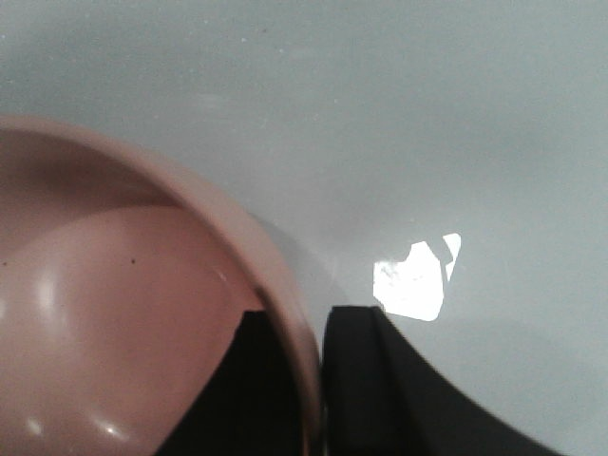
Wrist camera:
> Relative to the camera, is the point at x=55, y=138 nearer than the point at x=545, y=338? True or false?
true
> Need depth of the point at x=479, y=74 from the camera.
Maybe 5.6 inches.
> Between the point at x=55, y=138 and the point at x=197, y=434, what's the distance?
It comes to 3.7 inches.
